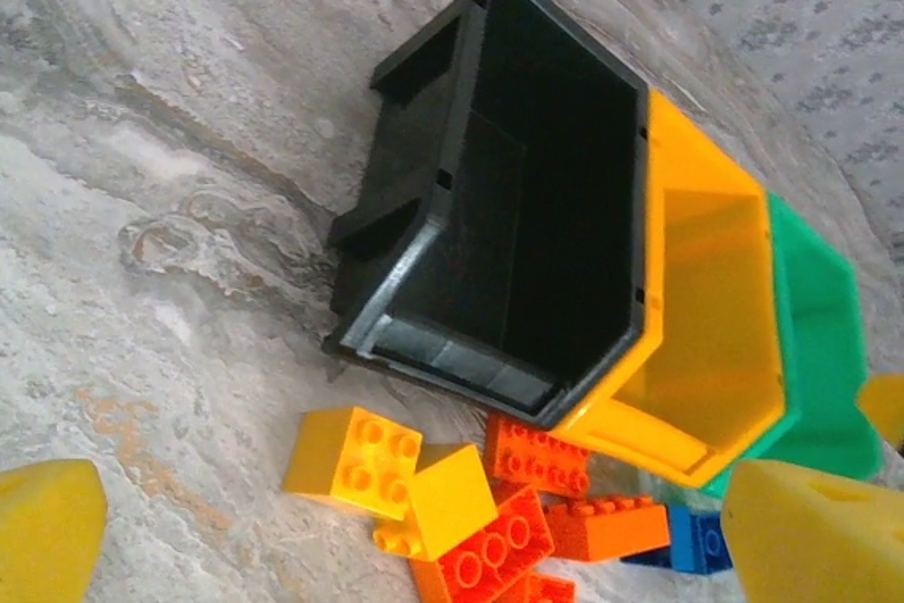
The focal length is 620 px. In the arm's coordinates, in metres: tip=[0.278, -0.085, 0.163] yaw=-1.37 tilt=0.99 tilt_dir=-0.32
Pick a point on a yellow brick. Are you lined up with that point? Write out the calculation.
Yellow brick: at (357, 459)
Where the gripper would land if lowered vertically: (142, 493)
Error right in the image: about 0.060 m
Error up in the image: about 0.012 m
Image right, in the arm's axes = (cos(yaw), sin(yaw)) = (cos(-1.37), sin(-1.37)) = (0.199, -0.980)
Image up, in the arm's axes = (-sin(yaw), cos(yaw)) = (0.980, 0.199)
Move = error right * image right + error up * image up = 0.060 * (0.199, -0.980) + 0.012 * (0.980, 0.199) = (0.024, -0.056) m
Goal = tip + move = (0.278, -0.085) + (0.024, -0.056) = (0.302, -0.141) m
Distance to move = sqrt(0.024^2 + (-0.056)^2) = 0.061 m
Lined up (within 0.02 m)? 0.061 >= 0.02, so no
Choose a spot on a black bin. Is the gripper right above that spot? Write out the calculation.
Black bin: at (508, 213)
Where the gripper would land if lowered vertically: (142, 493)
Error right in the image: about 0.173 m
Error up in the image: about 0.147 m
Image right, in the arm's axes = (cos(yaw), sin(yaw)) = (cos(-1.37), sin(-1.37)) = (0.199, -0.980)
Image up, in the arm's axes = (-sin(yaw), cos(yaw)) = (0.980, 0.199)
Move = error right * image right + error up * image up = 0.173 * (0.199, -0.980) + 0.147 * (0.980, 0.199) = (0.178, -0.140) m
Goal = tip + move = (0.278, -0.085) + (0.178, -0.140) = (0.456, -0.225) m
Distance to move = sqrt(0.178^2 + (-0.140)^2) = 0.226 m
Lined up (within 0.02 m)? 0.226 >= 0.02, so no
